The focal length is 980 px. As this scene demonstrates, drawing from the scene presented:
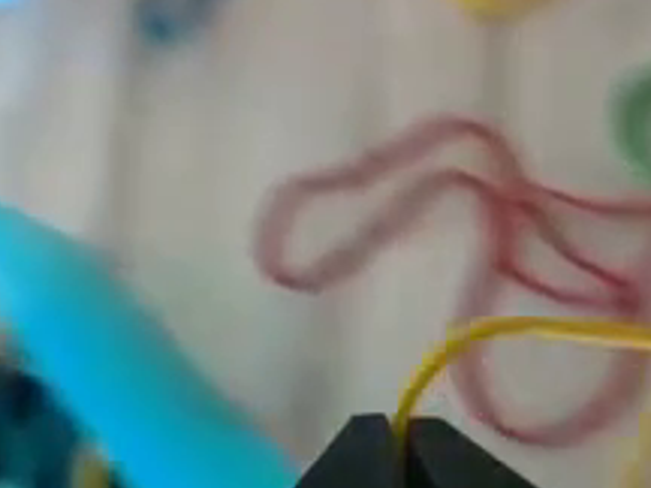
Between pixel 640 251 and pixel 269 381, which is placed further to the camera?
pixel 269 381

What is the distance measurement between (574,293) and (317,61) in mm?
118

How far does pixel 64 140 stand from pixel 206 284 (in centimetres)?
13.1

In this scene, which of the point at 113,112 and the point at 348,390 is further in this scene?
the point at 113,112

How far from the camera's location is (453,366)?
0.220 metres

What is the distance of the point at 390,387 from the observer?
0.232m

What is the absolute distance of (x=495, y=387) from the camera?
0.210 metres

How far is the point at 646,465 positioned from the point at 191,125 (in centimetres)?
19.7

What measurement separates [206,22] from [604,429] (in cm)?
20.9

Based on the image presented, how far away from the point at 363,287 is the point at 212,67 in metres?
0.116

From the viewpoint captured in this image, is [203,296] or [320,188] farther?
[203,296]

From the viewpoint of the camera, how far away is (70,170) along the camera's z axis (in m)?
0.382

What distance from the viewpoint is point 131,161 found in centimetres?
35.1

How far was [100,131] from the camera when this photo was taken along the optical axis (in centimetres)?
37.2

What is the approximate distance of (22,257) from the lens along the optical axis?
0.951 ft

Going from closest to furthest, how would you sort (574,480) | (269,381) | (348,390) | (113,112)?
1. (574,480)
2. (348,390)
3. (269,381)
4. (113,112)

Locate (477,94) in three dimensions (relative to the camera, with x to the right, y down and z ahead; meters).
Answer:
(0.036, -0.036, 0.238)

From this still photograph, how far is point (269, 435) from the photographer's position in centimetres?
25.7

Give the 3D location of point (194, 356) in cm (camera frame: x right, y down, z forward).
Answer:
(-3.9, 3.4, 29.0)

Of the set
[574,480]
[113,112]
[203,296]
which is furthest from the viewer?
[113,112]

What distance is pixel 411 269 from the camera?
0.237 metres

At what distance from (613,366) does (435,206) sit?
6.4 centimetres

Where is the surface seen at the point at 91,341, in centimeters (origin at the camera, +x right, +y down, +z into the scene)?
(-6.1, 2.6, 25.1)
